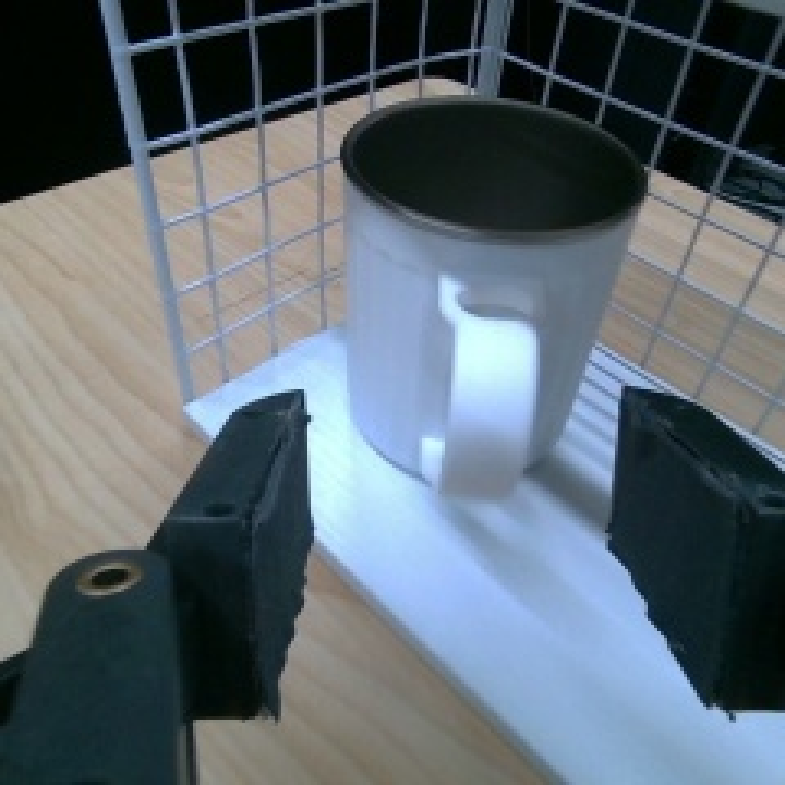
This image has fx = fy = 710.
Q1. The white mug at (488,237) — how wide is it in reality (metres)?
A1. roughly 0.075 m

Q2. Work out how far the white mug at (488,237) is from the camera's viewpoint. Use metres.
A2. roughly 0.173 m

